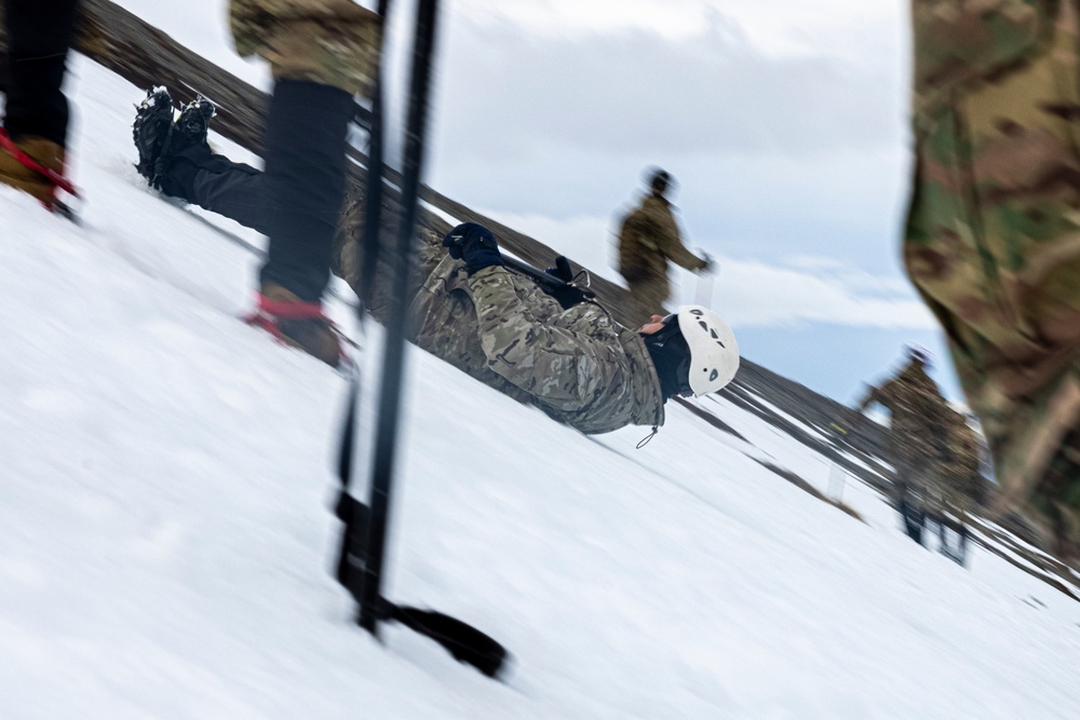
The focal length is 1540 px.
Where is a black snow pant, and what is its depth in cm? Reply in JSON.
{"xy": [282, 184], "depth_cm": 303.6}
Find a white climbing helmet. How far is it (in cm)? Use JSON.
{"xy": [707, 349], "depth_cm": 447.1}
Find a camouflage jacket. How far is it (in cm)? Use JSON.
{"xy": [535, 347], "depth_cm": 407.2}
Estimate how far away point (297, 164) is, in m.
3.03
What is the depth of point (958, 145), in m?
2.06
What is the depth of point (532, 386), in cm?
410.5
